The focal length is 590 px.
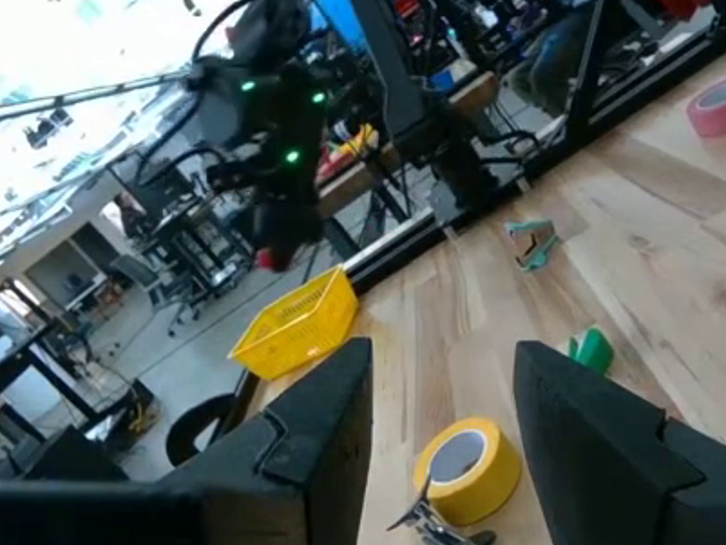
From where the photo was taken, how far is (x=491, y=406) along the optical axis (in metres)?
0.413

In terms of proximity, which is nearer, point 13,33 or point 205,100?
point 205,100

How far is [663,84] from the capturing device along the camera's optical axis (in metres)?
0.671

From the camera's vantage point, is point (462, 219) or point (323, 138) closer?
point (323, 138)

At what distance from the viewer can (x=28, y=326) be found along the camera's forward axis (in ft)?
12.989

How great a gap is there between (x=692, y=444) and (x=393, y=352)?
52.3 cm

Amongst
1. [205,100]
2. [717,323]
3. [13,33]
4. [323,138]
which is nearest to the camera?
[717,323]

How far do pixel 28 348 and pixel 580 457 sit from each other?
14.069ft

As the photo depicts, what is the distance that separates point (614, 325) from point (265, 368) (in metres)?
0.448

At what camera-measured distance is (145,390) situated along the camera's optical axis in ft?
13.336

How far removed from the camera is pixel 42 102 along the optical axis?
13.549 feet

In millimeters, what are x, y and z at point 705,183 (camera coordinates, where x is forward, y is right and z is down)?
(458, 278, -72)

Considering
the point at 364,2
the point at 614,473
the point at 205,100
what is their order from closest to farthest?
the point at 614,473 → the point at 205,100 → the point at 364,2

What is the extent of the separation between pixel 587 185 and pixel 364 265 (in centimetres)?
32.8

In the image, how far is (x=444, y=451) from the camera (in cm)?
36.5

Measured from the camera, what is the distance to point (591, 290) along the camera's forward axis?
44.5 cm

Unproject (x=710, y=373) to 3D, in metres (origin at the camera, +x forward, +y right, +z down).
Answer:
(0.306, 0.189, 0.055)

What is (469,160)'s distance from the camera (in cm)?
71.1

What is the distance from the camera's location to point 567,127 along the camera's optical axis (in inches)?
27.27

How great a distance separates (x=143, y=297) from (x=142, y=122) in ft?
4.210

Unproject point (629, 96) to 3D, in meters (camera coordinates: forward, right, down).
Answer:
(0.680, 0.318, -0.210)

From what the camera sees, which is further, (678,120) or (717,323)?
(678,120)

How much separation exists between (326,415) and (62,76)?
4757mm
